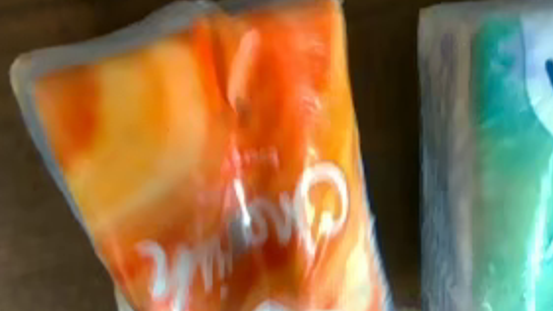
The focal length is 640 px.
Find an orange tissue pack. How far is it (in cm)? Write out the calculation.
Position in the image: (215, 156)
Opposite edges: (108, 273), (365, 185)
Size in the image = sqrt((365 - 108)^2 + (273 - 185)^2) = 272 px
Real size ≈ 4.4 cm
Depth = focal length * real size / size in the image = 640 * 4.4 / 272 = 10.4 cm
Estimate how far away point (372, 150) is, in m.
0.135
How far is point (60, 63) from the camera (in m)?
0.092
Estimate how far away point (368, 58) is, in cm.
13.1
